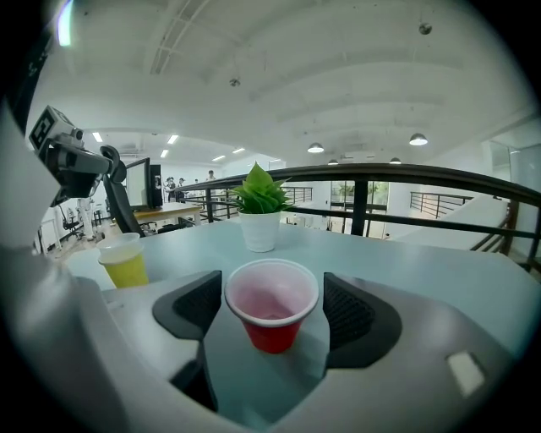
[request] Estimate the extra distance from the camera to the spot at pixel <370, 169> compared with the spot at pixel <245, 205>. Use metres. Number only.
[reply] 0.141
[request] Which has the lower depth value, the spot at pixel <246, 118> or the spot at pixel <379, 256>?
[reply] spot at pixel <379, 256>
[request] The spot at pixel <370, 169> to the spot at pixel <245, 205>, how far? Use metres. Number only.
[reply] 0.535
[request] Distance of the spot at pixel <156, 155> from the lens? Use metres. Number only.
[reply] 4.543
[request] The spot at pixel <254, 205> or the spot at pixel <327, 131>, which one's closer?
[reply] spot at pixel <254, 205>
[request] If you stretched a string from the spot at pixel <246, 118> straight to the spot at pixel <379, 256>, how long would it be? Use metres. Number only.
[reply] 4.443
